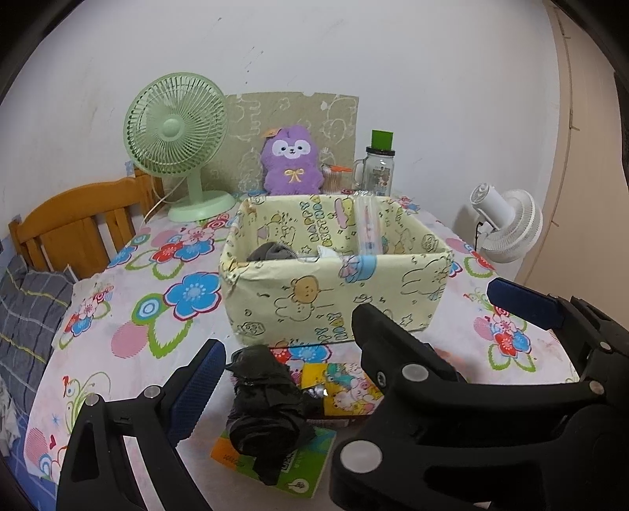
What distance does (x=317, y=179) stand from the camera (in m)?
0.54

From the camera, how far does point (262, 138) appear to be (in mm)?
560

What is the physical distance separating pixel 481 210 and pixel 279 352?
0.76m

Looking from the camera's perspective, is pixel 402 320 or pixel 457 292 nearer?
pixel 402 320

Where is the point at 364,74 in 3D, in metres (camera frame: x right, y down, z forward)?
(0.129, -0.549, 0.484)

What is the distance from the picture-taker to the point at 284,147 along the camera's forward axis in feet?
1.67

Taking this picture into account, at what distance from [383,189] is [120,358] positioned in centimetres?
59.8

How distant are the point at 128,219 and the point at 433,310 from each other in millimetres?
809

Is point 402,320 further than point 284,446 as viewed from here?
Yes

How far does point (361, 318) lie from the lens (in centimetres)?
9.7

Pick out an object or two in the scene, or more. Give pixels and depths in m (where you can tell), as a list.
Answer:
- clear divider (368, 228)
- purple plush (291, 161): 0.505 m
- green packet (291, 468): 0.113 m
- yellow cartoon box (334, 307): 0.191 m
- grey sock (271, 252): 0.225 m
- white fan (507, 224): 0.604 m

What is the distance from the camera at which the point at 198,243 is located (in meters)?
0.39

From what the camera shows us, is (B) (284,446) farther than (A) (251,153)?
No

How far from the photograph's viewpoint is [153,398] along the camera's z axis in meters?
0.06

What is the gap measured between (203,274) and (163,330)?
109 mm

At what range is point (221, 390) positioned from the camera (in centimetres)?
18.0

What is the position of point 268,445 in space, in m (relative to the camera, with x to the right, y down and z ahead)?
(-0.027, 0.095, 0.108)

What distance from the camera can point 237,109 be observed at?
1.629ft
